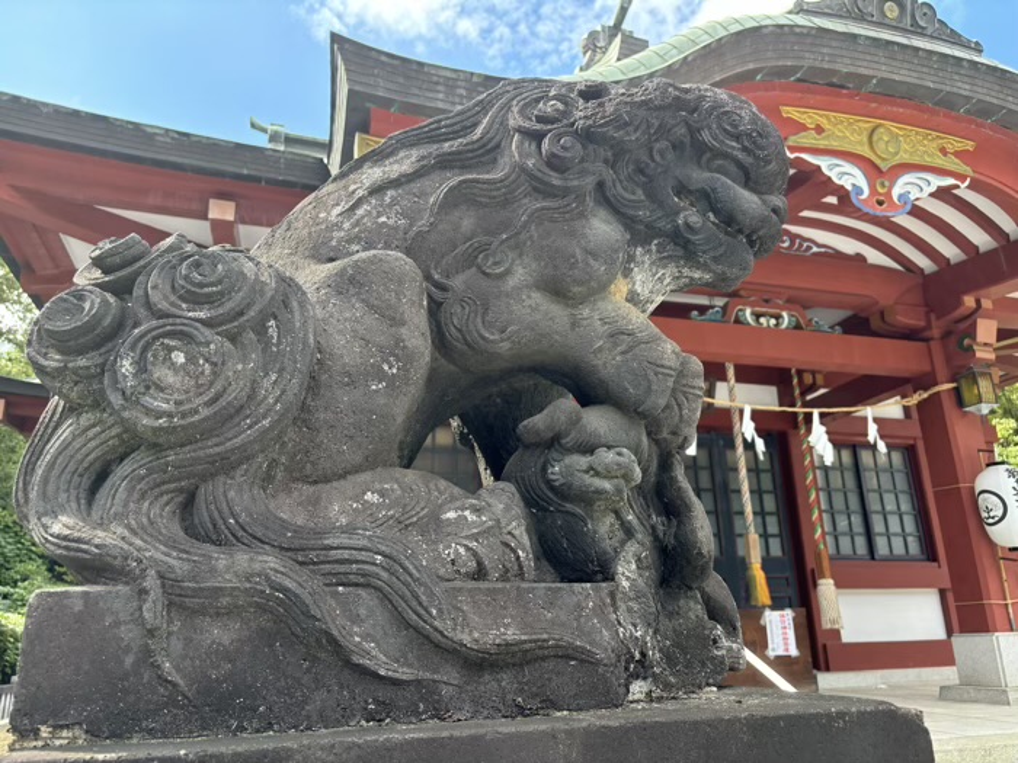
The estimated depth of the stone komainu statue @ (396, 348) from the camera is 1.48 metres.
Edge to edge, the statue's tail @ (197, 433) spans 0.44 metres.
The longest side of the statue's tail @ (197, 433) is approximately 0.68 metres.
